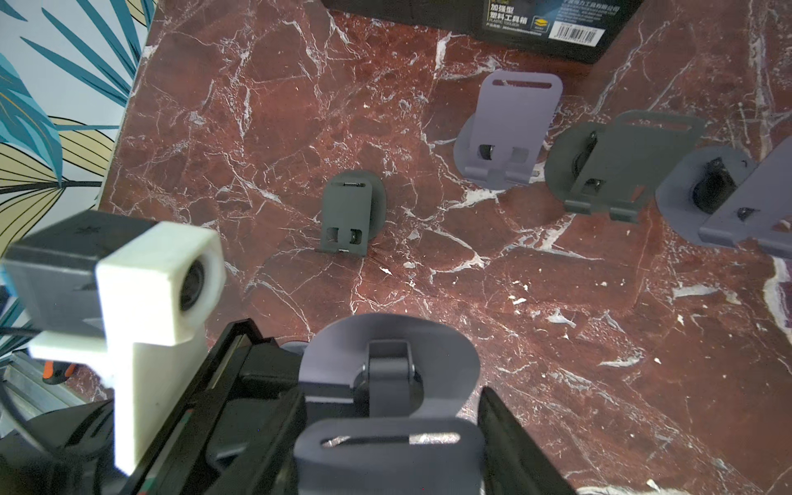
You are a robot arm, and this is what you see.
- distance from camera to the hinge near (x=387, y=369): 11 centimetres
